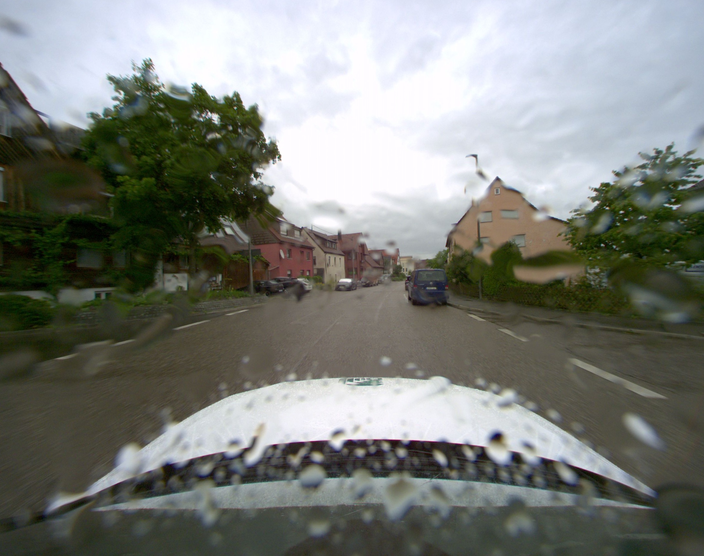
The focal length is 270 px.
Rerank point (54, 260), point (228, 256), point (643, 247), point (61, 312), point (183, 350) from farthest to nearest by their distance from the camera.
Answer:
point (228, 256), point (54, 260), point (643, 247), point (61, 312), point (183, 350)

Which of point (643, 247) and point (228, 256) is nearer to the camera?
point (643, 247)

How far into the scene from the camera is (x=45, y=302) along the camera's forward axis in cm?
855

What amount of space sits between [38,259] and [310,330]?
13.0m

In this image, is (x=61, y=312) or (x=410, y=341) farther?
(x=61, y=312)

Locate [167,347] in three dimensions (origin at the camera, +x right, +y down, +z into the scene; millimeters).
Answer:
(-4251, 1572, 6307)

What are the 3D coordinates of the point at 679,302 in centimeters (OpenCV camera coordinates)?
(954, 70, 771)

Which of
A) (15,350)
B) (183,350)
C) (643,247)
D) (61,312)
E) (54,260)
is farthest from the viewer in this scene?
(54,260)

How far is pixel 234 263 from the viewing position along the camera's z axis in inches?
913

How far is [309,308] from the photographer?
44.1ft

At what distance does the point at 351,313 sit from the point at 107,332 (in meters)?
8.49

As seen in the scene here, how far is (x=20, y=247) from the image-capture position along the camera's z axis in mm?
11158

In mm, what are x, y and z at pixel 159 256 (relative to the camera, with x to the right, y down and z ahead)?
(-11894, -1331, 16881)

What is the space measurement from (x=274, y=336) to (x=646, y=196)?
52.7 feet

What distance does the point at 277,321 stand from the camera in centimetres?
948

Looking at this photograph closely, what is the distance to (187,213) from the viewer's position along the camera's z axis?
12.9m

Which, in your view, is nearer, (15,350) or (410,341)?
(410,341)

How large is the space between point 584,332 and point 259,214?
14.6m

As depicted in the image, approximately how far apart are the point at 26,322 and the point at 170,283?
31.7ft

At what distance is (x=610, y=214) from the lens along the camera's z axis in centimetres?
1279

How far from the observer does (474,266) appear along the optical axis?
732 inches

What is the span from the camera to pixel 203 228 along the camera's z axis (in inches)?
541

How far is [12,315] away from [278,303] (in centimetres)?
985
